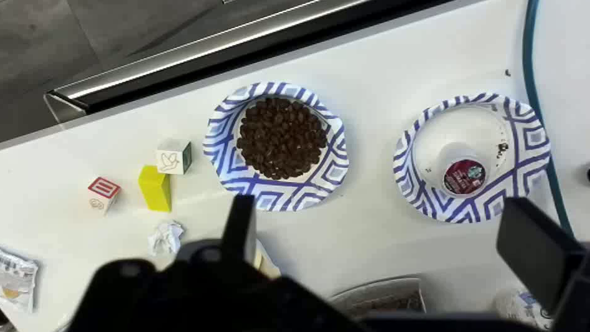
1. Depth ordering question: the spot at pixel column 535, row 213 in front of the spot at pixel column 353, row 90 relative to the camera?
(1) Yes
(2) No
1
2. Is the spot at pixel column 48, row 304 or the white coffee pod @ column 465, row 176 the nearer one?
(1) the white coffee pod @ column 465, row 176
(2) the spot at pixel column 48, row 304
1
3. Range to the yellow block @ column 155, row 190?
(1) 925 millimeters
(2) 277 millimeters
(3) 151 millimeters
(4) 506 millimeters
4
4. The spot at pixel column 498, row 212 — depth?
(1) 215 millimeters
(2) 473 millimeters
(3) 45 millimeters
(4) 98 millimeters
2
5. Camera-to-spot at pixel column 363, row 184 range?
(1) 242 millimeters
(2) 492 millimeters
2
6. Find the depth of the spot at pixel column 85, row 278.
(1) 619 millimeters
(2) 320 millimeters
1
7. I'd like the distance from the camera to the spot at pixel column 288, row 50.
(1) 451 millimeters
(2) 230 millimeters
1
